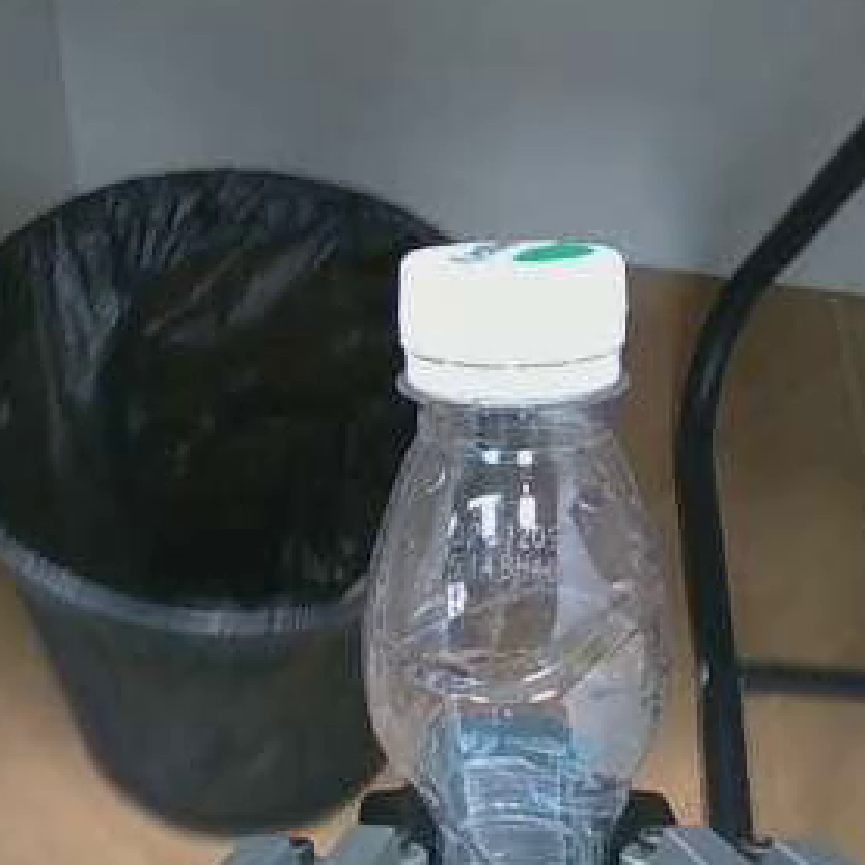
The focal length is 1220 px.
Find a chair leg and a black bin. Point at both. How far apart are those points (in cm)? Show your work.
Chair leg: pixel (723, 732), depth: about 69.6 cm
Black bin: pixel (169, 427), depth: about 64.0 cm
Gap in the image plane: about 34.8 cm
Depth gap = 69.6 - 64.0 = 5.6 cm
Straight-line distance = sqrt(gap in the image plane^2 + depth gap^2) = sqrt(34.8^2 + 5.6^2) = 35.2 cm
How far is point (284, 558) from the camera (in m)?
0.71
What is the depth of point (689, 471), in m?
0.82
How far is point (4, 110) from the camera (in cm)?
70.5
